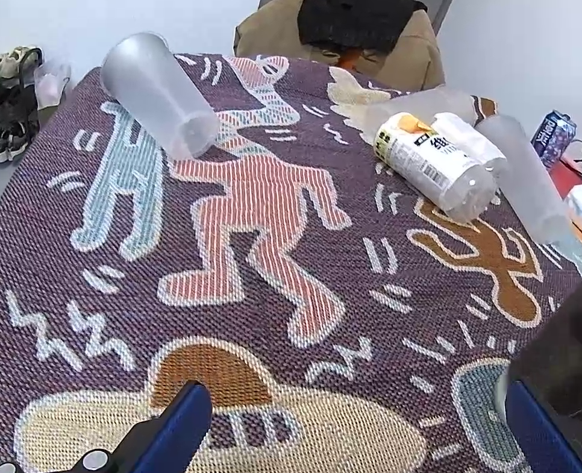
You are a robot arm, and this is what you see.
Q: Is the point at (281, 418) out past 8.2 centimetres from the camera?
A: Yes
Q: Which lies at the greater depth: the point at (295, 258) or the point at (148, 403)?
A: The point at (295, 258)
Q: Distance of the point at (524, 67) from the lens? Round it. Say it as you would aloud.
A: One hundred eleven centimetres
